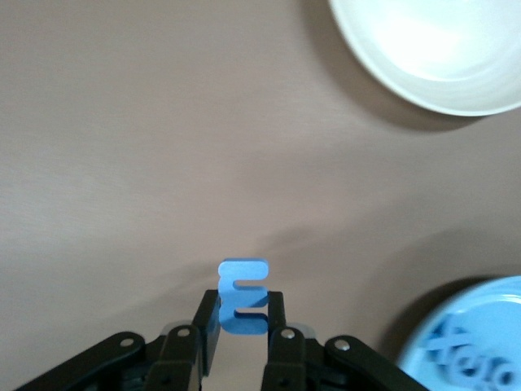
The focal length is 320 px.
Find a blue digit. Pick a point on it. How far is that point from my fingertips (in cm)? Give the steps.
Where the fingertips would meet: at (243, 318), depth ≈ 16.4 cm
Blue digit: at (234, 269), depth ≈ 14.3 cm
Ahead = object depth - fingertip depth = 14.3 - 16.4 = -2.1 cm
Right of the fingertips ≈ -0.3 cm
Down from the fingertips ≈ -3.0 cm
Total distance = sqrt(ahead^2 + right^2 + down^2) = sqrt((-2.1)^2 + (-0.3)^2 + (-3.0)^2) = 3.7 cm
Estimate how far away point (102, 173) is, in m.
0.205
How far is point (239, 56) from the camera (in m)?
0.211
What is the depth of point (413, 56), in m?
0.221
